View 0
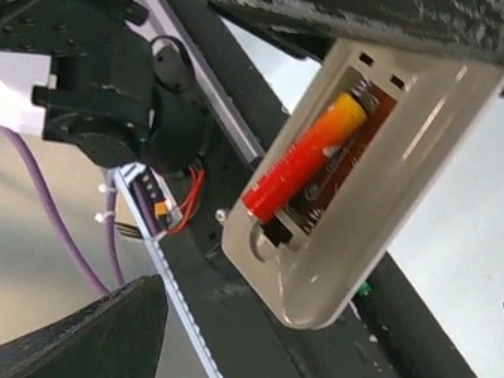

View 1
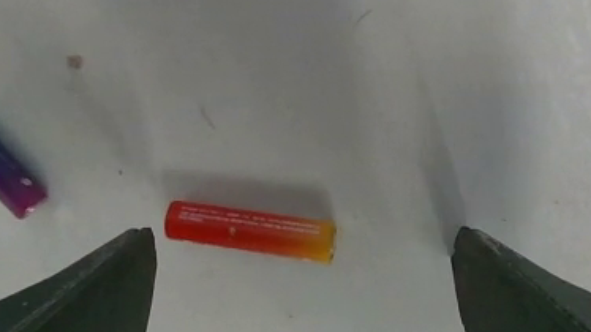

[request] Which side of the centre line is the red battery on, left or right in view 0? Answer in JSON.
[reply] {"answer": "right"}
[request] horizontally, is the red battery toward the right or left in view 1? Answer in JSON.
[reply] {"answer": "left"}
